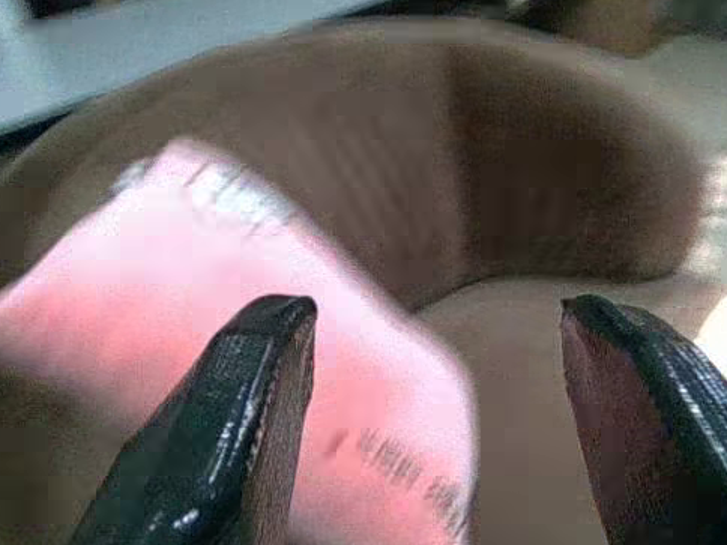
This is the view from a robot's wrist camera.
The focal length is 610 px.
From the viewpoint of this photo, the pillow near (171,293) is 16.5 in away.
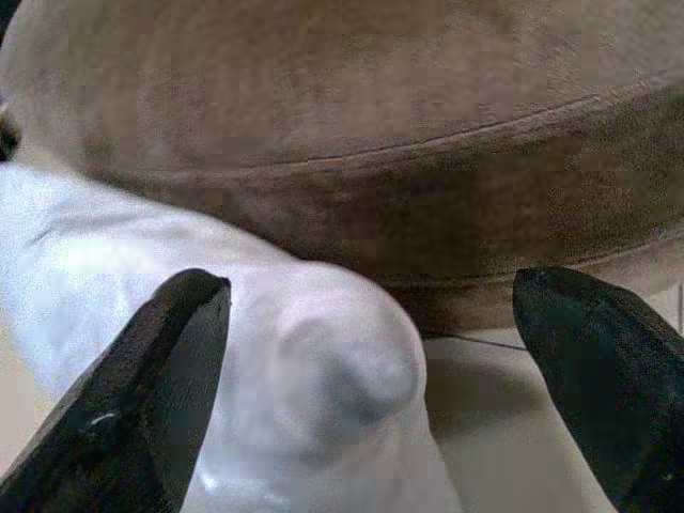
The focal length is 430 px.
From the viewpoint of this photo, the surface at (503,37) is 6.0 in away.
